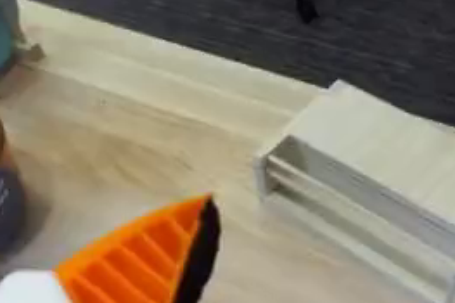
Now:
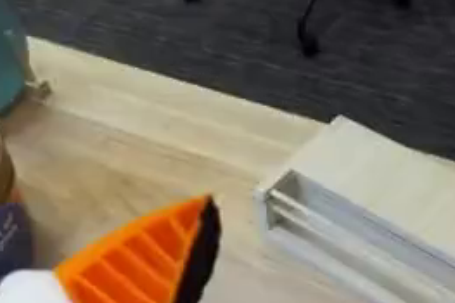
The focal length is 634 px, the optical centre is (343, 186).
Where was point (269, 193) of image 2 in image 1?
[266, 158]
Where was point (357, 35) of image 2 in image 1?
[356, 0]
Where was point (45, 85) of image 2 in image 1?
[37, 47]
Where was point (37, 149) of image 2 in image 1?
[28, 113]
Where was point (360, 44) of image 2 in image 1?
[359, 9]
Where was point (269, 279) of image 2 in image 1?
[266, 246]
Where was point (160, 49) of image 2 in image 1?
[155, 13]
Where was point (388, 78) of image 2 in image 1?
[387, 44]
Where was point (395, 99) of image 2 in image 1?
[394, 66]
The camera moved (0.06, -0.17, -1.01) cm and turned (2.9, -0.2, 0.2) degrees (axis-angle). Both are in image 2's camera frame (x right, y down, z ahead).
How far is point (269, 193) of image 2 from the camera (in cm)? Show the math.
In image 1: (266, 158)
Lens distortion: small
Without the rotation = (266, 158) rotated by (-2.9, 0.2, -0.2) degrees = (268, 190)
Disparity in y = 190 - 193 = -3 px, too small to triangulate
Depth by eye: about 49.1 cm
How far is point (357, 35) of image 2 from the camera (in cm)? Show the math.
In image 1: (356, 0)
Lens distortion: small
Without the rotation = (356, 0) rotated by (-2.9, 0.2, -0.2) degrees = (357, 34)
Disparity in y = 34 - 35 = -1 px, too small to triangulate
Depth by eye: about 224.7 cm
